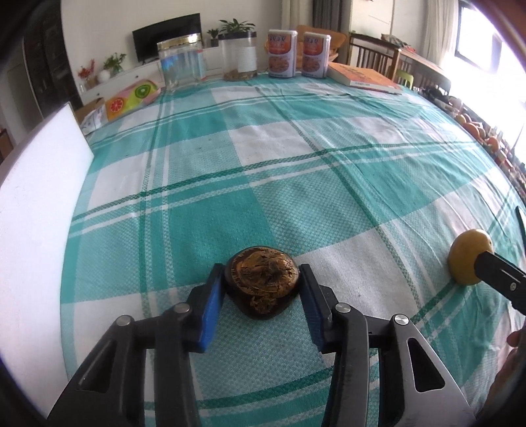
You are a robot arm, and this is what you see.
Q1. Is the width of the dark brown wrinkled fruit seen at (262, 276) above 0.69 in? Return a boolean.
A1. True

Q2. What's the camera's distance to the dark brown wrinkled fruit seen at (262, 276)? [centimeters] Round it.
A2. 10 cm.

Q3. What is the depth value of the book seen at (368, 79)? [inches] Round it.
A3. 15 in.

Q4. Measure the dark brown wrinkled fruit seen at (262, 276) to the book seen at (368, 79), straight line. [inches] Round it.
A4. 21 in.

